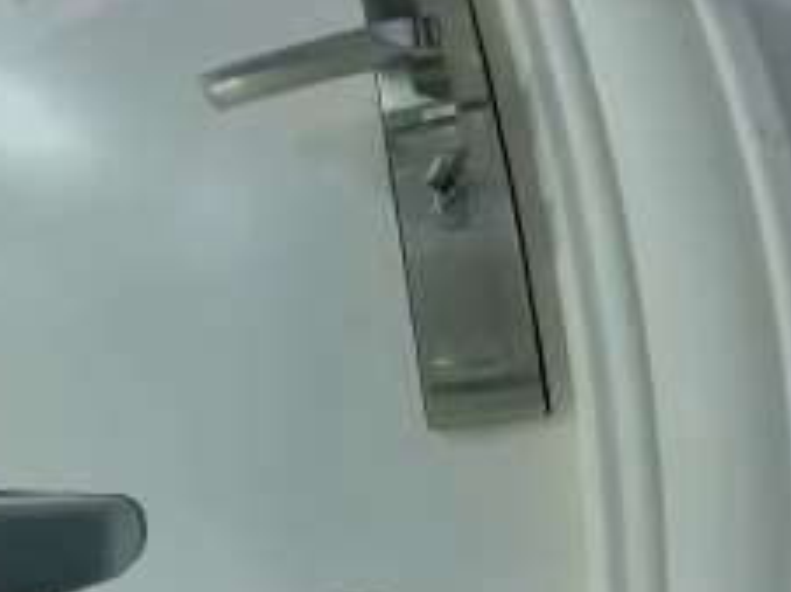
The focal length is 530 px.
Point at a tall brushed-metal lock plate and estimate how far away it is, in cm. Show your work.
Location: (467, 232)
Edges: (389, 186), (510, 167)
Span in pixels = sqrt((510 - 389)^2 + (186 - 167)^2) = 122 px
Physical span: about 7.1 cm
Depth = focal length * physical span / span in pixels = 530 * 7.1 / 122 = 30.8 cm
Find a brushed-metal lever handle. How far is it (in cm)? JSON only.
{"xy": [323, 61], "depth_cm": 25.8}
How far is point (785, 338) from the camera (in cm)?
20.9
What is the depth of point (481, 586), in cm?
28.5
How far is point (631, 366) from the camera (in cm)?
24.3
